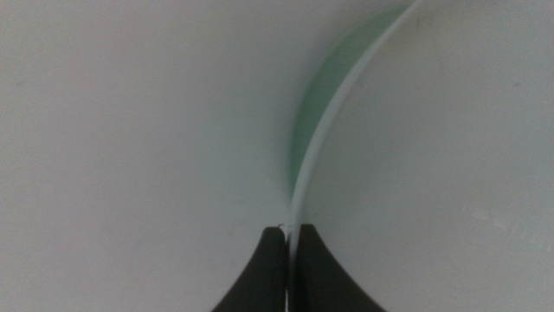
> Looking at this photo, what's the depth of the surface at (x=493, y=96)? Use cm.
About 14.3 centimetres.
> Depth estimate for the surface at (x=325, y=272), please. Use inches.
Roughly 3.5 inches.
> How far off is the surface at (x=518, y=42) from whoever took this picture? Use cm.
It's 14.1 centimetres away.
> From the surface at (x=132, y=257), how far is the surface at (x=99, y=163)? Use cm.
Close to 5.7 centimetres.
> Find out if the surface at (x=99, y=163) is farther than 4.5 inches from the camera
Yes
